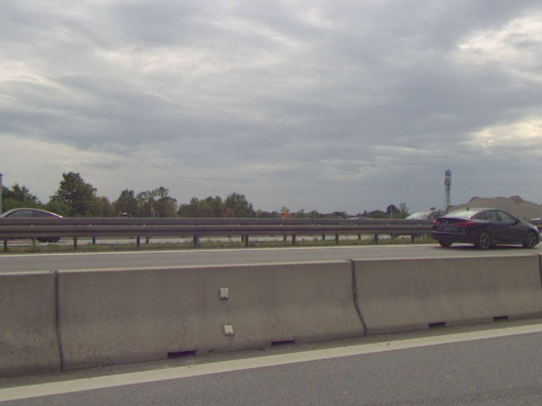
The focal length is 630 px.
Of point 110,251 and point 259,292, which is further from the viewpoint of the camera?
point 110,251

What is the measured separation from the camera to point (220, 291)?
6.45 m

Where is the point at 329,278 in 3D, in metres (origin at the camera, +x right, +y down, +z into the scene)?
(0.64, 0.82, 7.27)

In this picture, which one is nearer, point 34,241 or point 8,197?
point 34,241

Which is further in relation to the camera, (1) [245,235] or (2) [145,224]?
(1) [245,235]

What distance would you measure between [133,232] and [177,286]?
523 inches

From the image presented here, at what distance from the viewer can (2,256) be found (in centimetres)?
1426

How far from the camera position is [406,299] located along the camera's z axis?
7.96 m

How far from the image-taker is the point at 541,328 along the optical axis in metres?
7.95

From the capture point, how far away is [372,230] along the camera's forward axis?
82.1 ft

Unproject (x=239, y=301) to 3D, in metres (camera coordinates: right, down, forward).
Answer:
(-0.34, 1.00, 6.64)

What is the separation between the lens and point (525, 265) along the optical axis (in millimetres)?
9390

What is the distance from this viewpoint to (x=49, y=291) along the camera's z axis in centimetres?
546

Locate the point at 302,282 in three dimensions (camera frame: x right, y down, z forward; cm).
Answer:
(34, 85, 712)

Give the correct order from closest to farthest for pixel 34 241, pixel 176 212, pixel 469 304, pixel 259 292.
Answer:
pixel 259 292
pixel 469 304
pixel 34 241
pixel 176 212

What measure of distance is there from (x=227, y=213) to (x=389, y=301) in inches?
537

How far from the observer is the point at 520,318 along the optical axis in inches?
336

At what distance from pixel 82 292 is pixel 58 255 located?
384 inches

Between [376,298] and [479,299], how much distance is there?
1767 mm

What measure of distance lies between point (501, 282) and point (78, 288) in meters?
6.01

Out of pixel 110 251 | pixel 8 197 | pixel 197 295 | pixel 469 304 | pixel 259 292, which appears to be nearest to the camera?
pixel 197 295

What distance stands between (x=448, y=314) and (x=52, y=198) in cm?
6961

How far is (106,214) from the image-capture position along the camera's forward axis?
18.5 metres
